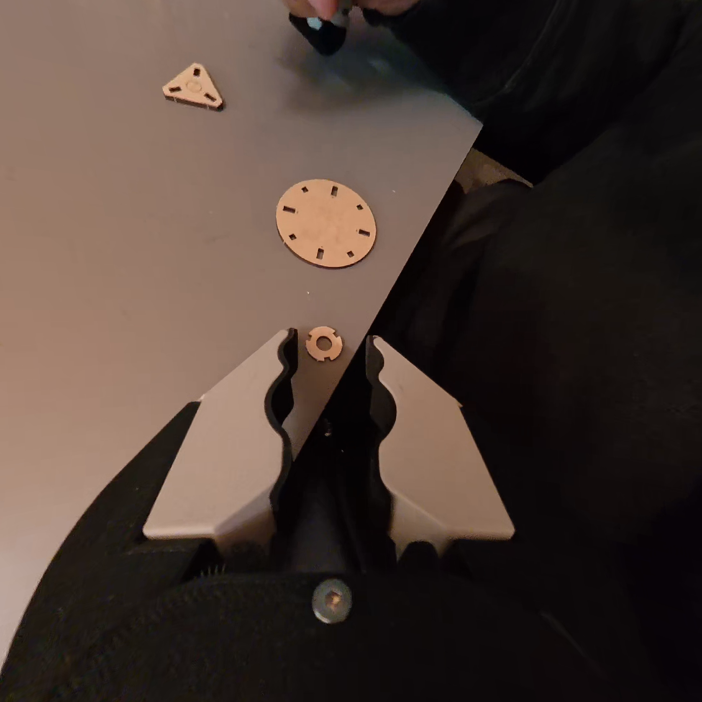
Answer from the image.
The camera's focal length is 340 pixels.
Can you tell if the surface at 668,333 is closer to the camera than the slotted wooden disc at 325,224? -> Yes
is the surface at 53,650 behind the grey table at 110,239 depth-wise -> No
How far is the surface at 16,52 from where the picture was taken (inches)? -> 6.6 inches
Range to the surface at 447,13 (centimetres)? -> 19.2 centimetres
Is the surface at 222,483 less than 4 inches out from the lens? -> Yes
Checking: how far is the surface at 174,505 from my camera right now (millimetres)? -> 64 millimetres
